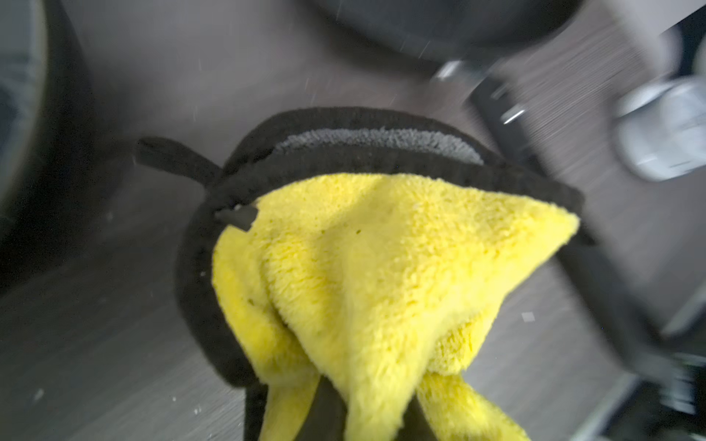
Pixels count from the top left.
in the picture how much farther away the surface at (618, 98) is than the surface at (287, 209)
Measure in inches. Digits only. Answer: 8.6
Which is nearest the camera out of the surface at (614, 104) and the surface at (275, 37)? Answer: surface at (275, 37)
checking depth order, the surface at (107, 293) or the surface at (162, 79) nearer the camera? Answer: surface at (107, 293)
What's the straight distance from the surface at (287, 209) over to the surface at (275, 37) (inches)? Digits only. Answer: 8.6
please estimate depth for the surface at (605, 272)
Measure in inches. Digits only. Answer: 4.6
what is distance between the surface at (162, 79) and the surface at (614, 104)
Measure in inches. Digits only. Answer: 19.3
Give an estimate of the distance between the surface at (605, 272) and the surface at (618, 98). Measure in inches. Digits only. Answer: 12.7
